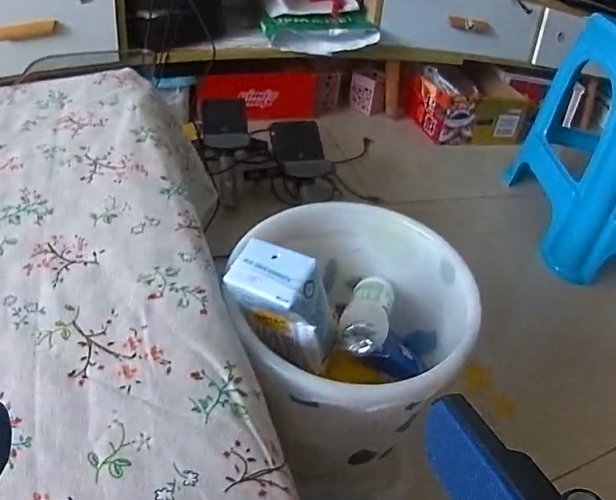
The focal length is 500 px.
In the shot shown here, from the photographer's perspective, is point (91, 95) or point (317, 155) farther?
point (317, 155)

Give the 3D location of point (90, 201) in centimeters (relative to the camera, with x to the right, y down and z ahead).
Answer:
(-17.0, -3.9, 36.4)

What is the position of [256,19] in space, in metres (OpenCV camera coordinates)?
(-0.101, -0.520, 1.039)

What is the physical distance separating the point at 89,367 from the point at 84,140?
262 mm

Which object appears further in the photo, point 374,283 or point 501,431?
point 501,431

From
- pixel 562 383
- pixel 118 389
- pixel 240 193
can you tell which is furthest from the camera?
pixel 240 193

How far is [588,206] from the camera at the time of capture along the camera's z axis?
814mm

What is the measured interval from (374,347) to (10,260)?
0.879 ft

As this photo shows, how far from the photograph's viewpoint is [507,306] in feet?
2.63

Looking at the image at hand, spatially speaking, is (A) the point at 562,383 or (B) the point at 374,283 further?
(A) the point at 562,383

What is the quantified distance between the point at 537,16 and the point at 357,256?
1.05 metres

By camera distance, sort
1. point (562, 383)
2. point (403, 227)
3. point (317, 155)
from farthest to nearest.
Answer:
point (317, 155) → point (562, 383) → point (403, 227)

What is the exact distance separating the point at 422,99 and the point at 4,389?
114.7 cm

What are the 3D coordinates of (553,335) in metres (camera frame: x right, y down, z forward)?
(0.420, 0.139, 0.765)

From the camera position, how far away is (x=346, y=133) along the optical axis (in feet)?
3.79

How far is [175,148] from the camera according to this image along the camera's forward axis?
0.46 metres

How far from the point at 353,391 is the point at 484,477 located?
0.20m

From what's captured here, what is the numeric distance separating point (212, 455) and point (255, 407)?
0.04 metres

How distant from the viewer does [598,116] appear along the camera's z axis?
4.922 ft

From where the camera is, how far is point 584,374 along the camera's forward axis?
2.328ft

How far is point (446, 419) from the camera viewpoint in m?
0.10

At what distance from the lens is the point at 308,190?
844 millimetres

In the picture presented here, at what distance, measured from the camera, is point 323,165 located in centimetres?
84.2
